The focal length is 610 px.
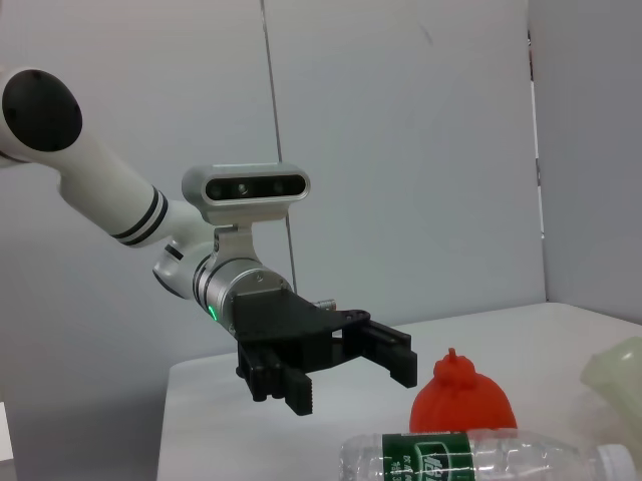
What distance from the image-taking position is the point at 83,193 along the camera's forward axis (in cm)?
50.6

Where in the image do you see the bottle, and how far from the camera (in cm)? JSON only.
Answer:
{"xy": [493, 456], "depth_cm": 36.7}

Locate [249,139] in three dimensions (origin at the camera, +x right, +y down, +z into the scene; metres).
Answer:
(-0.112, -0.146, 0.869)

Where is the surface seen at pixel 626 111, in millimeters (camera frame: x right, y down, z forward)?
(381, -167, 783)

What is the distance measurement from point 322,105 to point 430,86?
17.1 centimetres

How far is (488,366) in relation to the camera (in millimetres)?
699

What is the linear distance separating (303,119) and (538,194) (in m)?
0.399

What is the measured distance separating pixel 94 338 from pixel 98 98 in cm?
32.2

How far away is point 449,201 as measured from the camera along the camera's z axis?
949 mm

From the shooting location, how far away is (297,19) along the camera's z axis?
865 mm

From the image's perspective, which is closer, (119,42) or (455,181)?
(119,42)

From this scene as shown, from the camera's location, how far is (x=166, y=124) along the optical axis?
839 mm

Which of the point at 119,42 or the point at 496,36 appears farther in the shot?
the point at 496,36

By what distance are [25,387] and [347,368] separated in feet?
1.421

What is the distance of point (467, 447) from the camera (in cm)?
37.3

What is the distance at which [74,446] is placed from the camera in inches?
32.92

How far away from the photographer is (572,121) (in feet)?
2.904

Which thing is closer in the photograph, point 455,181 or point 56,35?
point 56,35
